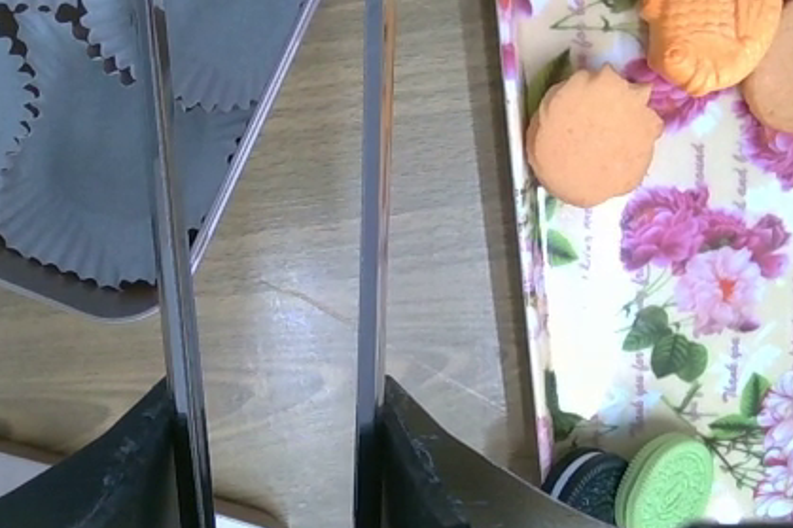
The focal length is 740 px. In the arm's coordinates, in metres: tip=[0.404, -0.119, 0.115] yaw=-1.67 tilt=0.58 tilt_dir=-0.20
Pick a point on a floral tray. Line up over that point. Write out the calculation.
Floral tray: at (706, 303)
Going straight down, the gripper lands at: (262, 263)
Gap right in the image ≈ 0.157 m
Gap up in the image ≈ -0.018 m
Image right, in the arm's axes = (cos(yaw), sin(yaw)) = (cos(-1.67), sin(-1.67)) = (-0.099, -0.995)
Image up, in the arm's axes = (-sin(yaw), cos(yaw)) = (0.995, -0.099)
Move = gap right * image right + gap up * image up = 0.157 * (-0.099, -0.995) + (-0.018) * (0.995, -0.099) = (-0.033, -0.154) m
Goal = tip + move = (0.404, -0.119) + (-0.033, -0.154) = (0.371, -0.273) m
Length of the move = sqrt((-0.033)^2 + (-0.154)^2) = 0.157 m
Already lined up (within 0.02 m)? 0.157 >= 0.02, so no
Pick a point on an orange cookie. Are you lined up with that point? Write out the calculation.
Orange cookie: at (593, 133)
Going straight down, the gripper lands at: (262, 263)
Gap right in the image ≈ 0.100 m
Gap up in the image ≈ 0.043 m
Image right, in the arm's axes = (cos(yaw), sin(yaw)) = (cos(-1.67), sin(-1.67)) = (-0.099, -0.995)
Image up, in the arm's axes = (-sin(yaw), cos(yaw)) = (0.995, -0.099)
Move = gap right * image right + gap up * image up = 0.100 * (-0.099, -0.995) + 0.043 * (0.995, -0.099) = (0.033, -0.104) m
Goal = tip + move = (0.404, -0.119) + (0.033, -0.104) = (0.437, -0.223) m
Length of the move = sqrt(0.033^2 + (-0.104)^2) = 0.109 m
Lined up (within 0.02 m)? 0.109 >= 0.02, so no
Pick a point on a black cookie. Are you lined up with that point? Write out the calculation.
Black cookie: at (585, 479)
Going straight down, the gripper lands at: (262, 263)
Gap right in the image ≈ 0.111 m
Gap up in the image ≈ -0.074 m
Image right, in the arm's axes = (cos(yaw), sin(yaw)) = (cos(-1.67), sin(-1.67)) = (-0.099, -0.995)
Image up, in the arm's axes = (-sin(yaw), cos(yaw)) = (0.995, -0.099)
Move = gap right * image right + gap up * image up = 0.111 * (-0.099, -0.995) + (-0.074) * (0.995, -0.099) = (-0.085, -0.103) m
Goal = tip + move = (0.404, -0.119) + (-0.085, -0.103) = (0.319, -0.222) m
Length of the move = sqrt((-0.085)^2 + (-0.103)^2) = 0.134 m
Lined up (within 0.02 m)? 0.134 >= 0.02, so no
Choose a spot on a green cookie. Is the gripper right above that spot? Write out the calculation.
Green cookie: at (665, 489)
Going straight down, the gripper lands at: (262, 263)
Gap right in the image ≈ 0.143 m
Gap up in the image ≈ -0.082 m
Image right, in the arm's axes = (cos(yaw), sin(yaw)) = (cos(-1.67), sin(-1.67)) = (-0.099, -0.995)
Image up, in the arm's axes = (-sin(yaw), cos(yaw)) = (0.995, -0.099)
Move = gap right * image right + gap up * image up = 0.143 * (-0.099, -0.995) + (-0.082) * (0.995, -0.099) = (-0.096, -0.134) m
Goal = tip + move = (0.404, -0.119) + (-0.096, -0.134) = (0.308, -0.253) m
Length of the move = sqrt((-0.096)^2 + (-0.134)^2) = 0.165 m
Lined up (within 0.02 m)? 0.165 >= 0.02, so no
